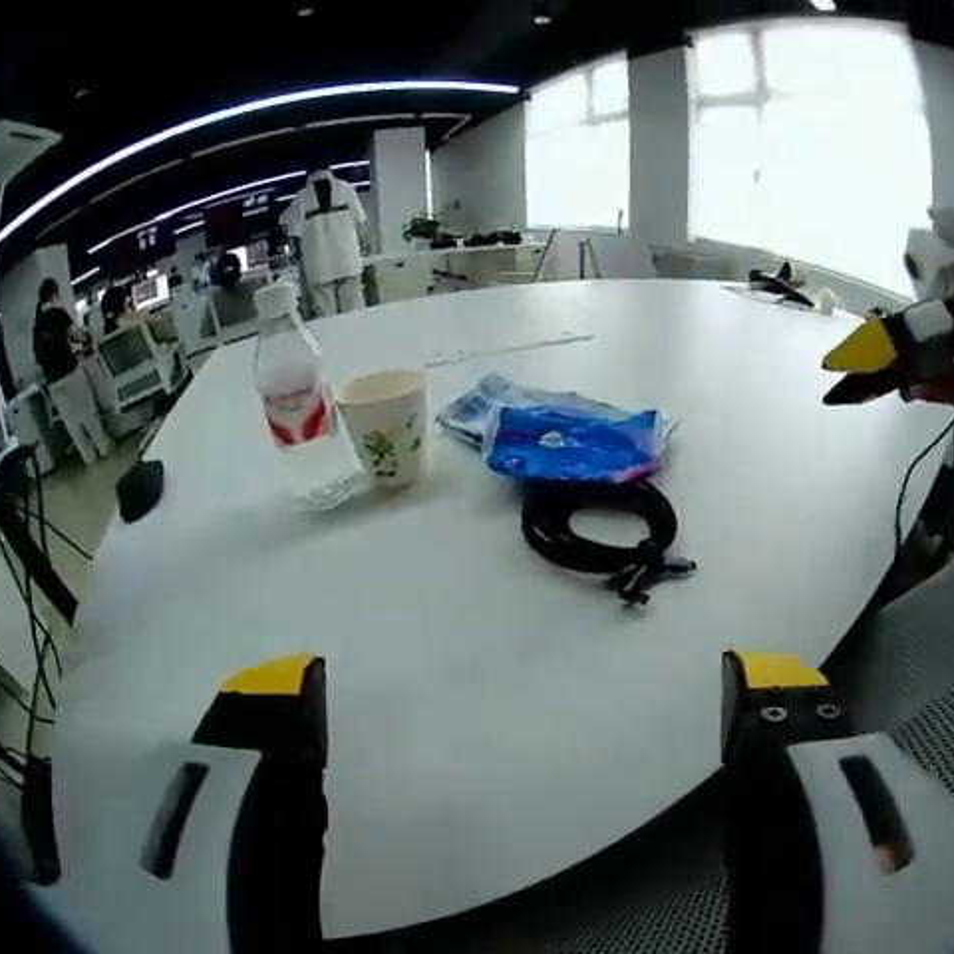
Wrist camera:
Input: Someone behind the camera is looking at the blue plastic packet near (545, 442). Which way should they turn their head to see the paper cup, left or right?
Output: Left.
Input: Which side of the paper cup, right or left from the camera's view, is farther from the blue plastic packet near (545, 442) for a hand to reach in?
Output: Left.
